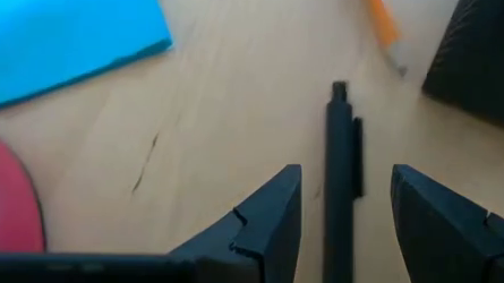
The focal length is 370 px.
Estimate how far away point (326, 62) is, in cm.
15.1
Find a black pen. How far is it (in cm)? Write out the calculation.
Pixel: (336, 147)
Opposite edges: (324, 199), (354, 199)
Size in pixels = 354 − 324 = 30 px
Physical size ≈ 1.0 cm
Distance from the camera = focal length × physical size / size in pixels = 370 × 1.0 / 30 = 12.3 cm
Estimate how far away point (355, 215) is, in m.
0.125
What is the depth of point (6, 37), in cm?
15.0
